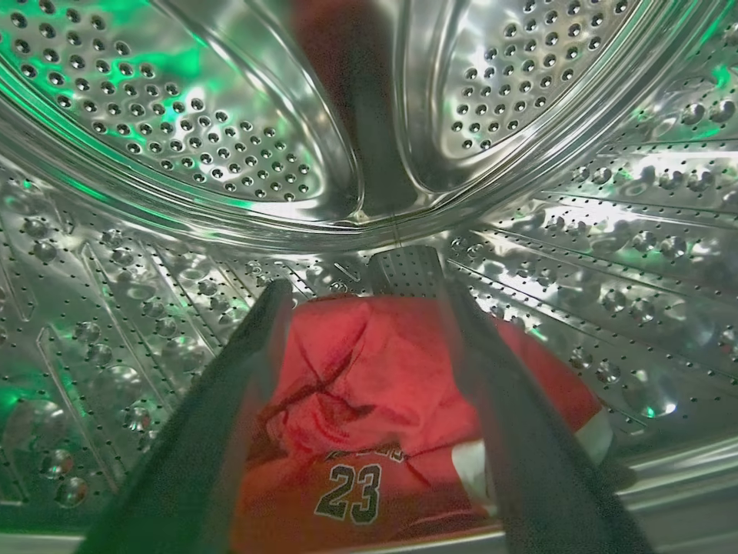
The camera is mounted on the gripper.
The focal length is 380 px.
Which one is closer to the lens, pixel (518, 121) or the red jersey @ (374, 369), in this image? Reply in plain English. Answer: Between pixel (518, 121) and the red jersey @ (374, 369), the one more in the foreground is the red jersey @ (374, 369).
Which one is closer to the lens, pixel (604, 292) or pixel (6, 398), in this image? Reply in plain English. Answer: Between pixel (604, 292) and pixel (6, 398), the one more in the foreground is pixel (6, 398).
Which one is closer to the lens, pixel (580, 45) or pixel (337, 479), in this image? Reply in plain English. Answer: Between pixel (580, 45) and pixel (337, 479), the one more in the foreground is pixel (337, 479).
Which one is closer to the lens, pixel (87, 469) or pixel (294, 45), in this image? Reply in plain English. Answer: Between pixel (87, 469) and pixel (294, 45), the one more in the foreground is pixel (87, 469).
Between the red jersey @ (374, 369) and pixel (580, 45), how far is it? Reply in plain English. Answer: Straight-line distance, pixel (580, 45) to the red jersey @ (374, 369): 29.3 cm.
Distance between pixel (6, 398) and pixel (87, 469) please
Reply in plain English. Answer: A string stretched from pixel (6, 398) to pixel (87, 469) would measure 5.6 cm.
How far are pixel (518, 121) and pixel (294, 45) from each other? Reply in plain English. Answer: In the real scene, pixel (518, 121) and pixel (294, 45) are separated by 19.9 cm, point to point.
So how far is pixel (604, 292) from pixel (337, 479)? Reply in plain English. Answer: Taking depth into account, pixel (604, 292) and pixel (337, 479) are 21.6 cm apart.
